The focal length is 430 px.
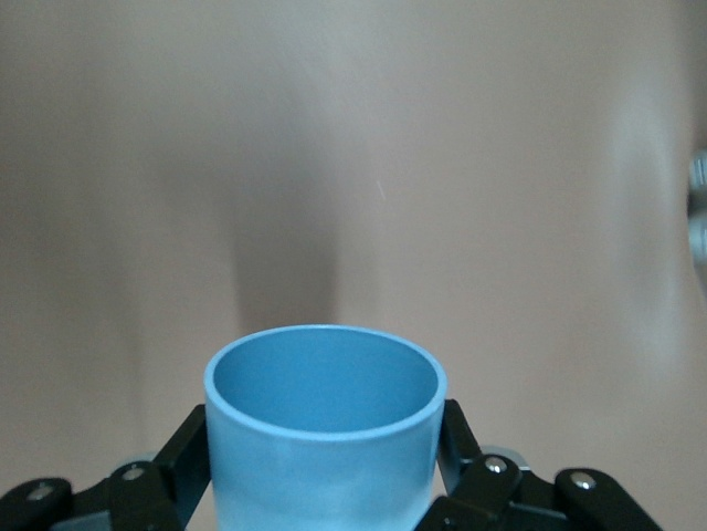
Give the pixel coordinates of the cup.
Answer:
(327,427)

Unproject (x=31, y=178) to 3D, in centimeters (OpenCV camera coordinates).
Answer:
(-22.7, -6.2, 29.6)

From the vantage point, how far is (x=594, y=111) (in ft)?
1.139

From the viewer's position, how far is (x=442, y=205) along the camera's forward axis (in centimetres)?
33.2

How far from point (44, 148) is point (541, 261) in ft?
1.234

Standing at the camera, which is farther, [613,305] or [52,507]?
[613,305]

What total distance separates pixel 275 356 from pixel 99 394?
19.7 centimetres

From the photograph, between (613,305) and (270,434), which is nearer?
(270,434)

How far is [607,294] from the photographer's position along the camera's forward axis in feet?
1.120

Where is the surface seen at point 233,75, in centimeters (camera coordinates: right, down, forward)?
(-9.1, -14.2, 31.5)

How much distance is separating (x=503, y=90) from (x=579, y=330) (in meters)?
0.201

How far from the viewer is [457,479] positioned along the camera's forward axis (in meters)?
0.119

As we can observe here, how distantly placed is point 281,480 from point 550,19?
15.50 inches

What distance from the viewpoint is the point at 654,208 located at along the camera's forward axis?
0.350 m

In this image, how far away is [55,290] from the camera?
0.298 meters

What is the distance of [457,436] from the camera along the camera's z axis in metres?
0.130

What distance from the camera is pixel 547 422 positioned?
0.333 m

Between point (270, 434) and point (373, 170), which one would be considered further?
point (373, 170)
